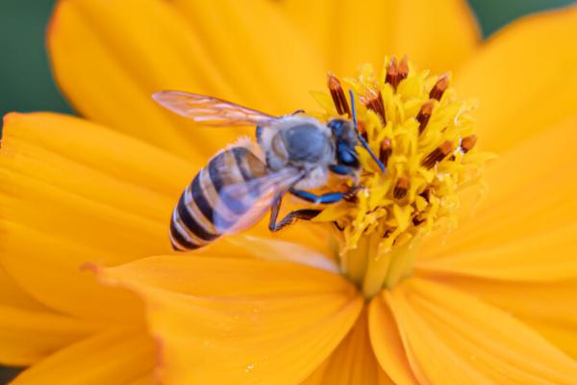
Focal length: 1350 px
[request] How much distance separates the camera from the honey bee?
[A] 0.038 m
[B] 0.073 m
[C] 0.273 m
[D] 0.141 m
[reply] [B]
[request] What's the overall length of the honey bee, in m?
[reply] 0.011 m.
